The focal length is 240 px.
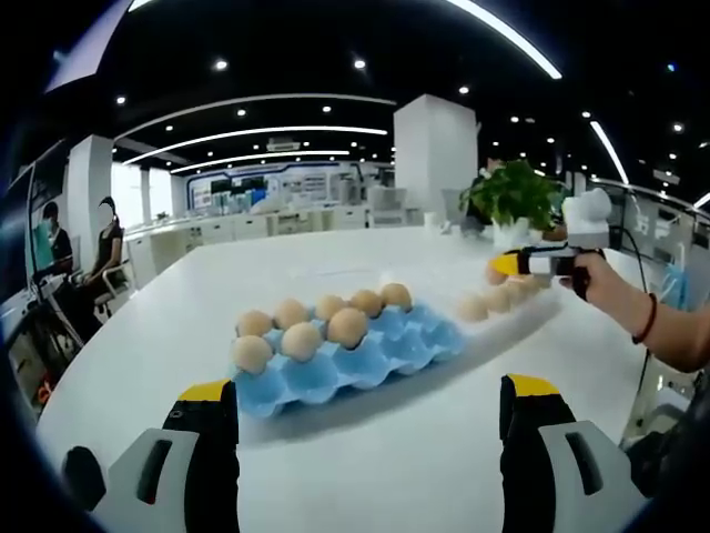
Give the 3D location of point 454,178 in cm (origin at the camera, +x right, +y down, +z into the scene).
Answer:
(143.5, -147.7, 335.0)

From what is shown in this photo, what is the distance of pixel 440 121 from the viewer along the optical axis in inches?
119.06

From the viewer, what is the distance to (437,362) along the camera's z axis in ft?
0.790

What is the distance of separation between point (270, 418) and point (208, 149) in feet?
23.562

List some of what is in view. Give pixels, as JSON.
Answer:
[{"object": "bare white table", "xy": [366, 478]}]

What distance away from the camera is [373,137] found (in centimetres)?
541.4

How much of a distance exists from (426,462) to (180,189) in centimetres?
763.6

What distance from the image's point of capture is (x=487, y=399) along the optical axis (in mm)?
179

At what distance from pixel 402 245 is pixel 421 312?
53.5cm

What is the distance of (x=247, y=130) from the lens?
13.474 ft

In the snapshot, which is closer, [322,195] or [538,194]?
[538,194]

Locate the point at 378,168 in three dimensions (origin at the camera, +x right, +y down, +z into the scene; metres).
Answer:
(0.425, -2.927, 6.258)

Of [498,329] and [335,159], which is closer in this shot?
[498,329]

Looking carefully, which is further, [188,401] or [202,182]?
[202,182]

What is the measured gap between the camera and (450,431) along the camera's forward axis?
5.99 inches

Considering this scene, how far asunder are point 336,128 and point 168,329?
5706 millimetres

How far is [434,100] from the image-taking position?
2.886 metres

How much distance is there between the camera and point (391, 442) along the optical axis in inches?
5.85
